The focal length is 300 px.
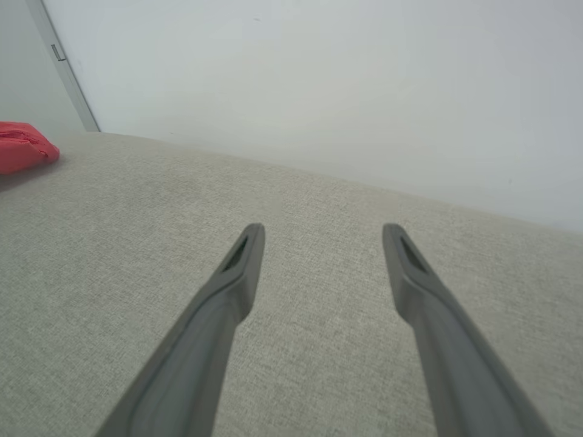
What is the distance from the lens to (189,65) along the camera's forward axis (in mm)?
568

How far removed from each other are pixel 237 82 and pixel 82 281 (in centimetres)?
42.4

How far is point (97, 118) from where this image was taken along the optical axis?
0.81m

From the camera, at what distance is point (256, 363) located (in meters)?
0.18

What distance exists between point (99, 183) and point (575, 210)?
2.086 feet

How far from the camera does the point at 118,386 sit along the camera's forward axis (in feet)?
0.57

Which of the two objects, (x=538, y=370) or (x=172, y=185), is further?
(x=172, y=185)

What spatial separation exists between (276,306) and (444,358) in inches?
6.19

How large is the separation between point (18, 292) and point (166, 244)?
0.11 metres

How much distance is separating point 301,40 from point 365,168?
0.735 ft

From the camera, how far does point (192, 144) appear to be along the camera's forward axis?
68.9 cm

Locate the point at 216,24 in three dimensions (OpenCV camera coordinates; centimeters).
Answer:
(-12.5, -32.4, 49.5)

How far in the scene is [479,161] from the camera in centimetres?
40.9

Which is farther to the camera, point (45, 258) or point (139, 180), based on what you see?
point (139, 180)

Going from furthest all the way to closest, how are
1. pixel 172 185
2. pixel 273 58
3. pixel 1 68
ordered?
pixel 1 68
pixel 273 58
pixel 172 185

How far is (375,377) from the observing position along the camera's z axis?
16.5 centimetres

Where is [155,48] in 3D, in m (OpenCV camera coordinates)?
(-0.263, -0.331, 0.584)

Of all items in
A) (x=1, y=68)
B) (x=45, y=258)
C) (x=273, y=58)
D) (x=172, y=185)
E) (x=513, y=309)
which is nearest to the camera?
(x=513, y=309)

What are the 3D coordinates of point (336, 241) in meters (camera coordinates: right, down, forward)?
(0.040, 0.020, 0.259)

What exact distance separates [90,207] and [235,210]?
0.505 feet

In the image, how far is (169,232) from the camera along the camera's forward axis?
0.921 ft

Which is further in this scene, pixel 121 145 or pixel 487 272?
pixel 121 145

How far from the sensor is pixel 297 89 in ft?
1.60
